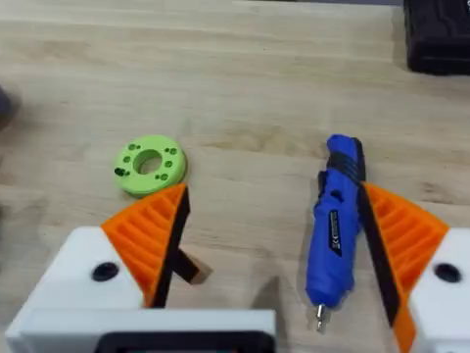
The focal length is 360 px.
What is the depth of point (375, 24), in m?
0.58
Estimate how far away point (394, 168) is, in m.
0.45
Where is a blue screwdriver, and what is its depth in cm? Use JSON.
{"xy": [336, 215], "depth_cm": 38.2}
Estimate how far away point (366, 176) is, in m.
0.45
